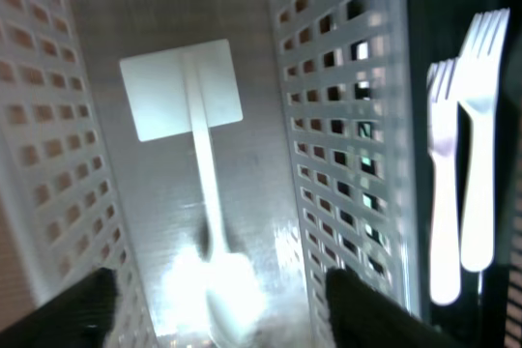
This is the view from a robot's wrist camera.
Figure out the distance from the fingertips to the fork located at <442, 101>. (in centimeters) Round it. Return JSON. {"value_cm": 18}
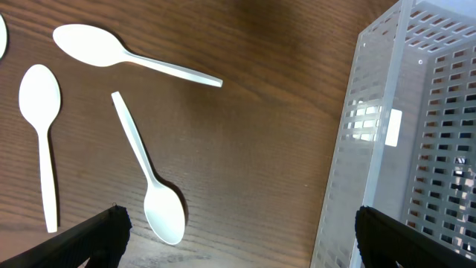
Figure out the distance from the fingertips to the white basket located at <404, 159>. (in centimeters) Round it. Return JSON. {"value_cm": 29}
